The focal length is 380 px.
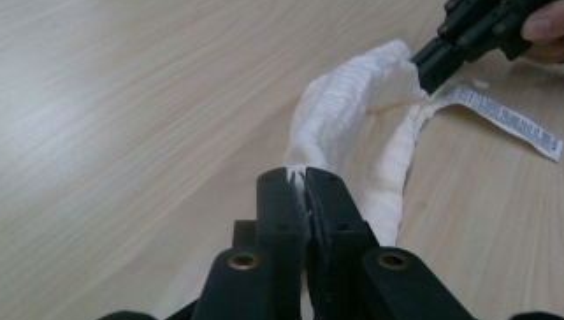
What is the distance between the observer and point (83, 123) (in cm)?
25.5

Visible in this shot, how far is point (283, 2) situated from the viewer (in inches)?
16.07

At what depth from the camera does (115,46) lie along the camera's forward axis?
32.3 cm

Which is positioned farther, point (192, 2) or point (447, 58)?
point (192, 2)

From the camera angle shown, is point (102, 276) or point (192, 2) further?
point (192, 2)

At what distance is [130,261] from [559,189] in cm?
26.8

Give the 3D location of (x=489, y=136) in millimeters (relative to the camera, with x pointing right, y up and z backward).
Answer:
(151, 17, -287)

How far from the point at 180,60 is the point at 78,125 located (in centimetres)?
10.2

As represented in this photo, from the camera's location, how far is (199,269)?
0.622 ft

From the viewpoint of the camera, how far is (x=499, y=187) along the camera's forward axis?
0.252 meters

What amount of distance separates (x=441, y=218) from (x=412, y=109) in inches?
3.79

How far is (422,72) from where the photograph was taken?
0.291 metres

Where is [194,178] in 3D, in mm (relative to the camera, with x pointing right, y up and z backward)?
(-54, -11, -231)

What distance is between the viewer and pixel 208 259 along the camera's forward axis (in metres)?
0.194

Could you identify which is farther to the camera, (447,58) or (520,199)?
(447,58)

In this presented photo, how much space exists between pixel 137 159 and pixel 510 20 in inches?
10.20

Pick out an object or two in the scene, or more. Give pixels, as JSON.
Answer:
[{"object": "cloth", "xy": [345, 113]}]

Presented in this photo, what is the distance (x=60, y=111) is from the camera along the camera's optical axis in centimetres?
26.0
